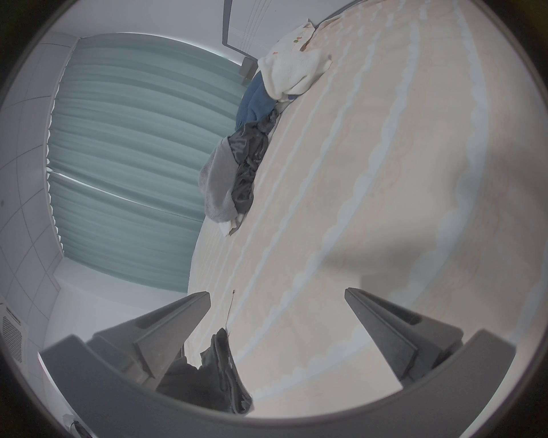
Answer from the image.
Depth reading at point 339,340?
3.5 inches.
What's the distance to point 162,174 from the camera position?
Point 162,174 sits about 49.8 inches away.
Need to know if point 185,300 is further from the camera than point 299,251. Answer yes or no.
no
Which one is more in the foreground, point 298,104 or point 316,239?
Point 316,239 is closer.
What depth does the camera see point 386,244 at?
3.4 inches, roughly.
